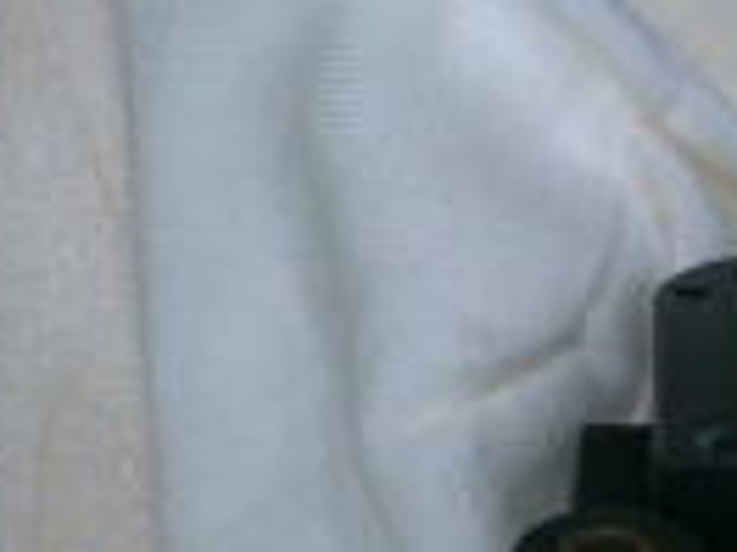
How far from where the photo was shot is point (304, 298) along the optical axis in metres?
0.115

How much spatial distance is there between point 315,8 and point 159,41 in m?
0.024

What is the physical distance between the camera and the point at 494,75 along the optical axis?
0.108 metres

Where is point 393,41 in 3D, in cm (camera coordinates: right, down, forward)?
(0.3, -2.1, 11.0)

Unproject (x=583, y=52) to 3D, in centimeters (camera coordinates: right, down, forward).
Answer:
(1.9, -2.0, 10.8)

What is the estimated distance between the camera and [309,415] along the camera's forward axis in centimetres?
11.3

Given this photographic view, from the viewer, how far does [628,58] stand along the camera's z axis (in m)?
0.109

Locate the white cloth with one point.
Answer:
[393,242]

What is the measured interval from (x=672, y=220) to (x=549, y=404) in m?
0.020

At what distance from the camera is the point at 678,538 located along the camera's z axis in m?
0.067

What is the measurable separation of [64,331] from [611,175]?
65mm

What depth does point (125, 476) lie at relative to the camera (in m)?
0.138

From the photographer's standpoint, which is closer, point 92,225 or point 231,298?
point 231,298

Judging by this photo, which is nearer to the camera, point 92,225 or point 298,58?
point 298,58

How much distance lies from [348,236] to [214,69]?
2.5cm

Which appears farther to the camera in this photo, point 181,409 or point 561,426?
point 181,409

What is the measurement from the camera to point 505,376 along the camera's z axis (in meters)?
0.102

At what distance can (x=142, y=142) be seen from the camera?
13.5 centimetres
